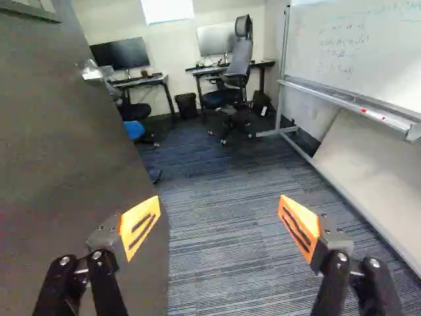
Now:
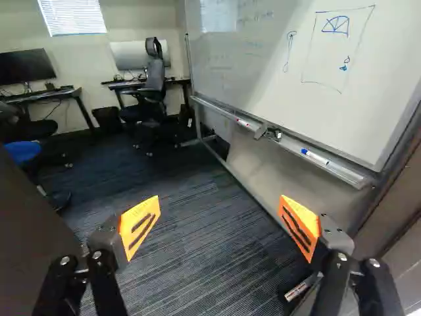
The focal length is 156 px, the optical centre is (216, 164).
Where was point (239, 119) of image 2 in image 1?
[366, 110]
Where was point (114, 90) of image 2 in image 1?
[195, 76]
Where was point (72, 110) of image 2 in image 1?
[159, 96]
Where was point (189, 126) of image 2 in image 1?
[262, 114]
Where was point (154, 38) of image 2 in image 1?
[247, 16]
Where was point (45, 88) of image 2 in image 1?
[140, 75]
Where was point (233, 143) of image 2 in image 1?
[327, 139]
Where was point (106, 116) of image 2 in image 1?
[185, 102]
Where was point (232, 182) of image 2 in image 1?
[321, 186]
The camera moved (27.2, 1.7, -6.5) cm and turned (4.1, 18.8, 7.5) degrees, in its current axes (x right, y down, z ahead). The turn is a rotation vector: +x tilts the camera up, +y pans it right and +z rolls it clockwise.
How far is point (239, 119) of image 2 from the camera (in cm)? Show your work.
Same point in image 1: (366, 110)
Lens distortion: too large to triangulate
Depth by eye ≈ 105.2 cm
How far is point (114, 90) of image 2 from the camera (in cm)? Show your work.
Same point in image 1: (195, 76)
Lens distortion: small
Without the rotation = (195, 76) rotated by (-4.1, -18.8, -7.5) degrees = (128, 88)
Parallax in x = 128 - 114 = 14 px
Pixels from centre = 128 - 216 = -88 px
Depth = (focal length * move right - pixels from centre * move ahead) / parallax = (156 * 27.2 - (-88) * (-6.5)) / 14 = (4243.2 - 572) / 14 = 3671.2 / 14 = 262.2 cm
